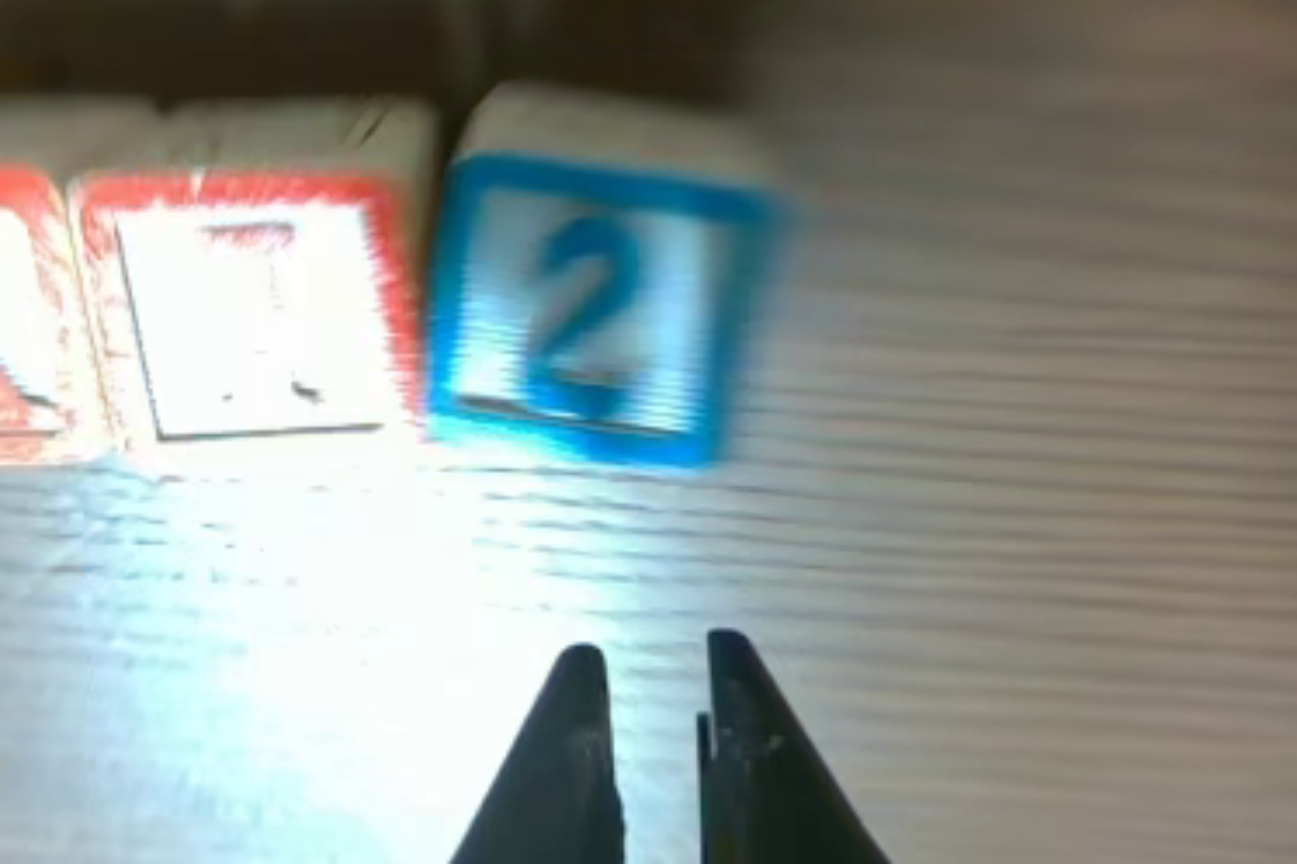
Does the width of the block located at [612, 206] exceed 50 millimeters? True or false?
False
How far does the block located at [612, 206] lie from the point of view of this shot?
101 millimeters
